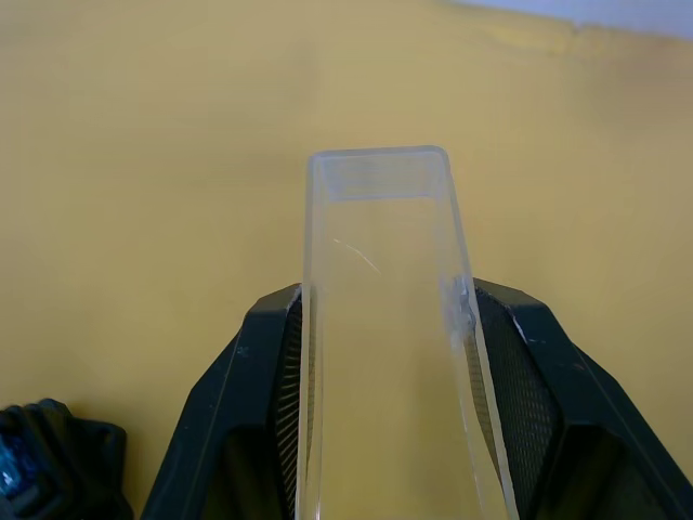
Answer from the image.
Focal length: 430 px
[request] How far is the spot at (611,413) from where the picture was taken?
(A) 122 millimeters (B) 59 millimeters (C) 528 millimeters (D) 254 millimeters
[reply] B
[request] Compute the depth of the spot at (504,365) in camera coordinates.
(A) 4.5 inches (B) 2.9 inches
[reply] B
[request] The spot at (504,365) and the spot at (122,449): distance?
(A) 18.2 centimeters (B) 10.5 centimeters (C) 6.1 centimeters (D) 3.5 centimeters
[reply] B
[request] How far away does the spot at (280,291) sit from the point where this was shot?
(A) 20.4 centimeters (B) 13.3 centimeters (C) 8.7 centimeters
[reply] C
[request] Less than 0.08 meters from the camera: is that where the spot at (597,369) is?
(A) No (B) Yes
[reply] B
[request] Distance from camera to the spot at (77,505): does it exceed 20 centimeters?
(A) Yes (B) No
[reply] B
